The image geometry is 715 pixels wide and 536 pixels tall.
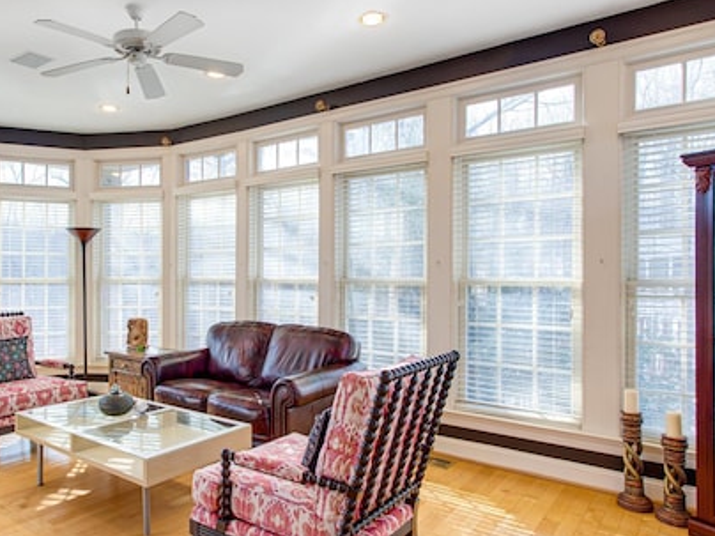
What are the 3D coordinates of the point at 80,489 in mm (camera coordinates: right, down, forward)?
(-1755, 1405, 3192)

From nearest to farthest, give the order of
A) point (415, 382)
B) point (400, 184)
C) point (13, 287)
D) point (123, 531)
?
point (415, 382) → point (123, 531) → point (400, 184) → point (13, 287)

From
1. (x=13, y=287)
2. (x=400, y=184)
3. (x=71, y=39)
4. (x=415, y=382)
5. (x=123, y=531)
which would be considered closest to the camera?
(x=415, y=382)

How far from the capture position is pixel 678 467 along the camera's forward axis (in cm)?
322

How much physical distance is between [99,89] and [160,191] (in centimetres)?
150

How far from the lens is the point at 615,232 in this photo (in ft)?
11.8

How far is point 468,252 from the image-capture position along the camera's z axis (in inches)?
163

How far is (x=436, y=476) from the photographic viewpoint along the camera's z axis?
147 inches

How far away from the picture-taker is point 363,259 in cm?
458

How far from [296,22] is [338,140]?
1.38 m

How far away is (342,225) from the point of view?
4.69 meters

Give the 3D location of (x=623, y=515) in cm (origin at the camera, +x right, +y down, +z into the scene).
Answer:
(146, 139, 327)

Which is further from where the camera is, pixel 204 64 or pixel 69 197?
pixel 69 197

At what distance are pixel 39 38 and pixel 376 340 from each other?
10.9ft

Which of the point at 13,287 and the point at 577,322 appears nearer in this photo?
the point at 577,322

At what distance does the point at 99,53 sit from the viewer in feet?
12.0

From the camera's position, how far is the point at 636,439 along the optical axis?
3.35m

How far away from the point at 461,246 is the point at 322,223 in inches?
47.7

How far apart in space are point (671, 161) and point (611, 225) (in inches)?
18.8

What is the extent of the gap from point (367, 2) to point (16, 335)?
3653 millimetres

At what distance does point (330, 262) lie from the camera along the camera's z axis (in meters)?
4.65

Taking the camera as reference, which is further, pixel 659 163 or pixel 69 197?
pixel 69 197

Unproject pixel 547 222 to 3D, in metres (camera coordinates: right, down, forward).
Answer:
(1.25, -0.31, 3.87)
